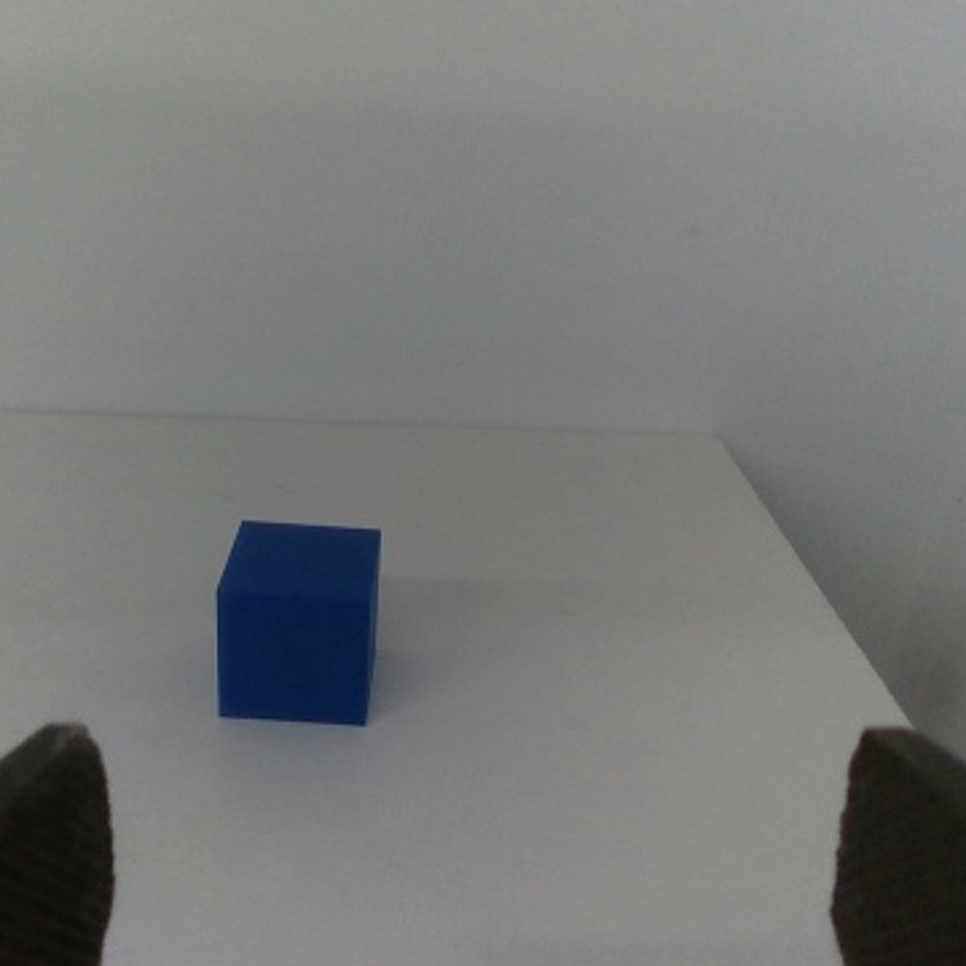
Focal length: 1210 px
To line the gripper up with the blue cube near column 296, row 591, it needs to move 4.8 cm left.
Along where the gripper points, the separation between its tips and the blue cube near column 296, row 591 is 25.7 cm.
